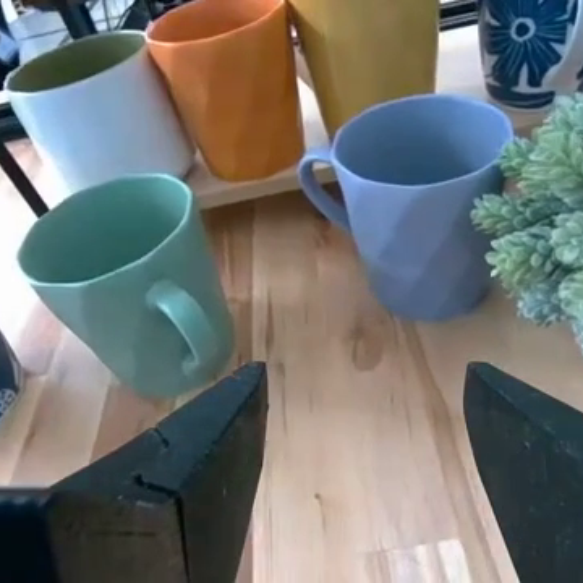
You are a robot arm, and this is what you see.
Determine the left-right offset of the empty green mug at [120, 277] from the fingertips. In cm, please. left 10.0 cm
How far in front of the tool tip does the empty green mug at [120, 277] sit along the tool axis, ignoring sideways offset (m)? 0.121 m
